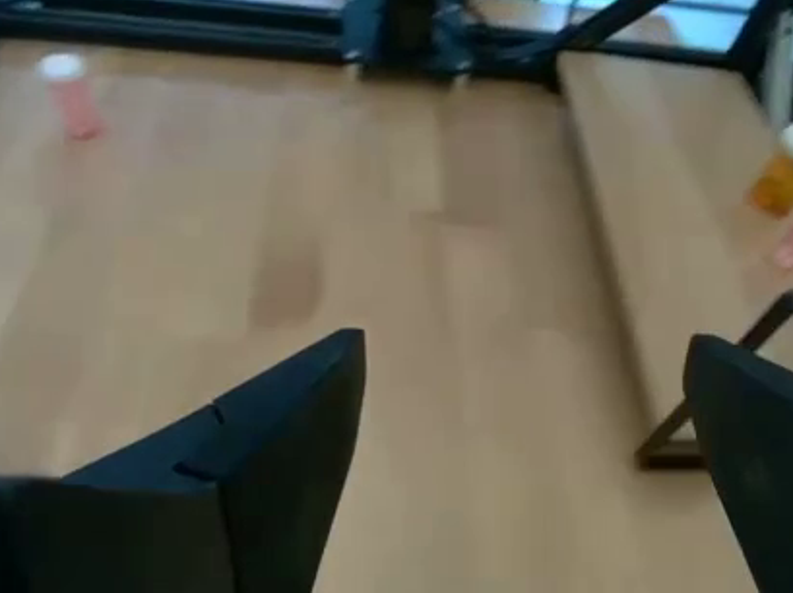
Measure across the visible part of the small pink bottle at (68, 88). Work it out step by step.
Actual size ≈ 6.6 cm
Opposite edges: (57, 54), (86, 139)
Size in the image = √((86 - 57)² + (139 - 54)²) = 90 px
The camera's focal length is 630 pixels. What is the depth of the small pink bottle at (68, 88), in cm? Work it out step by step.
Distance from the camera = focal length · actual size / size in the image = 630 · 6.6 / 90 = 46.2 cm
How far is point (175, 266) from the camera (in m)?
0.43
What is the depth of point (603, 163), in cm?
52.1
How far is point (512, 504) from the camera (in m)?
0.37
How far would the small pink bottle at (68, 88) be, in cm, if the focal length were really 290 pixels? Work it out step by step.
Distance from the camera = focal length · actual size / size in the image = 290 · 6.6 / 90 = 21.3 cm
